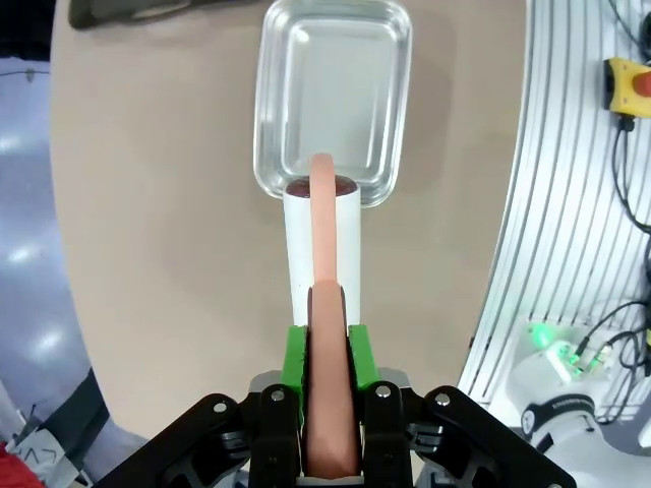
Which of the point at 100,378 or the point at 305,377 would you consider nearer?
the point at 305,377

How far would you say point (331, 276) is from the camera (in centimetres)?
16.9

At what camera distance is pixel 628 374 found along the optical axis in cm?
53.6

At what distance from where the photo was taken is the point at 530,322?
544 millimetres

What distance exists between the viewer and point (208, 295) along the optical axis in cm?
44.9

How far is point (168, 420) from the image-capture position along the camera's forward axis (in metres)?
0.565

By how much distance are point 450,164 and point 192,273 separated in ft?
1.070

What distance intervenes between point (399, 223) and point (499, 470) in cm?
31.7

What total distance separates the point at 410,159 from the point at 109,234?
39.5 cm

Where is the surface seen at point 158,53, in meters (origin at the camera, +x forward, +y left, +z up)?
(0.349, 0.190, 0.223)

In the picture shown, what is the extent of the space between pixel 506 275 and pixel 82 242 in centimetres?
63.9

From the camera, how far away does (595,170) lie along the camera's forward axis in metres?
0.443

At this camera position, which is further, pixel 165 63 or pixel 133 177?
pixel 133 177

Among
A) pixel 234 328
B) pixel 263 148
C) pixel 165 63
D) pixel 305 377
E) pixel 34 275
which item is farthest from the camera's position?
pixel 34 275

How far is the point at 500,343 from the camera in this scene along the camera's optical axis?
0.567m

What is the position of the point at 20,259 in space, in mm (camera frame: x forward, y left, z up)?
(1544, 1677, -56)

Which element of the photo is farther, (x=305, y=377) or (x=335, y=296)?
(x=335, y=296)

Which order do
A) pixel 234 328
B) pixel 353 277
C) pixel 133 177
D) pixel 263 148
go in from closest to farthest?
pixel 353 277 → pixel 263 148 → pixel 133 177 → pixel 234 328

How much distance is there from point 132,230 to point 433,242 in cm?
36.9

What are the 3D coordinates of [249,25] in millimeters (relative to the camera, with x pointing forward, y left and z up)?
(327, 77, 231)

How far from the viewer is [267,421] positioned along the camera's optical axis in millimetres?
93

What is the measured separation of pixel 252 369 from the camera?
48.2 cm

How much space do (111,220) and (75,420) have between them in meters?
1.603
